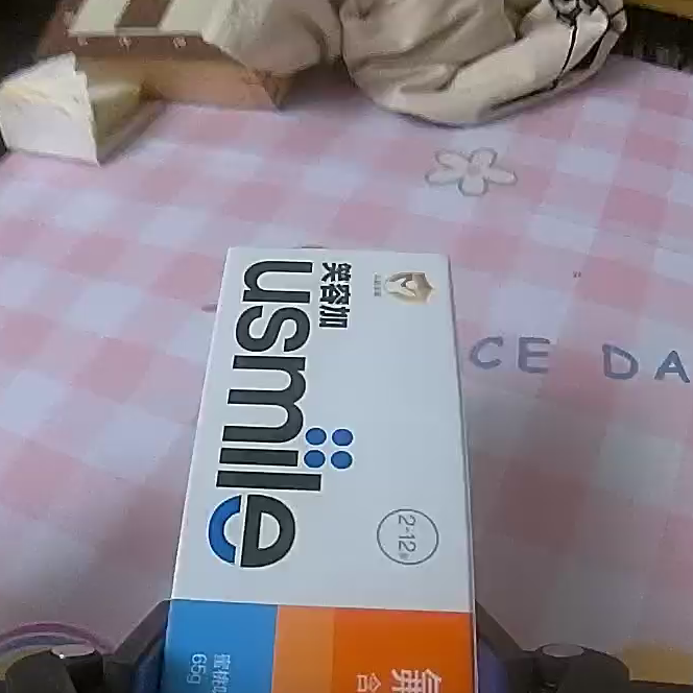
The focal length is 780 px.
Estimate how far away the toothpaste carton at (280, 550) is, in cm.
12.6
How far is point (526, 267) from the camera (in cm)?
29.2
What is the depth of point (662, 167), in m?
0.32
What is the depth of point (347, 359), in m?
0.14
